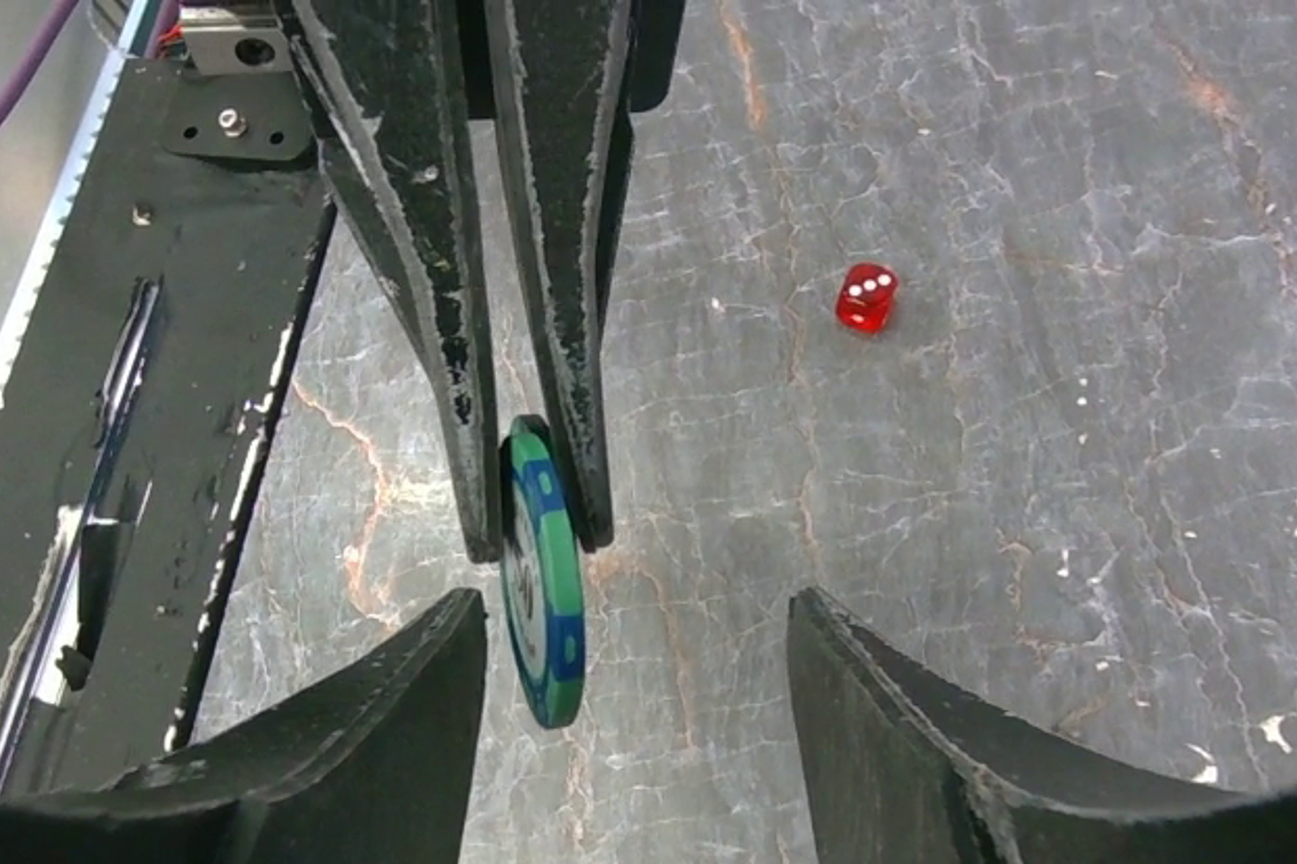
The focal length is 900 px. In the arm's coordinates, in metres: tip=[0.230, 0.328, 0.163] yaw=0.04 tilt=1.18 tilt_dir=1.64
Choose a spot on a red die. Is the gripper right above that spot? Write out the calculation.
Red die: pixel (867, 292)
Spot straight below the gripper: (635, 603)
Gap right in the picture ≈ 0.066 m
Gap up in the picture ≈ 0.131 m
Picture right, in the arm's axes = (cos(yaw), sin(yaw)) = (cos(0.04), sin(0.04)) = (0.999, 0.040)
Picture up, in the arm's axes = (-sin(yaw), cos(yaw)) = (-0.040, 0.999)
Move = gap right × picture right + gap up × picture up = 0.066 × (0.999, 0.040) + 0.131 × (-0.040, 0.999) = (0.061, 0.134) m
New position = tip + move = (0.230, 0.328) + (0.061, 0.134) = (0.291, 0.462) m
Distance to move = √(0.061² + 0.134²) = 0.147 m
Lined up (within 0.02 m)? 0.147 ≥ 0.02, so no
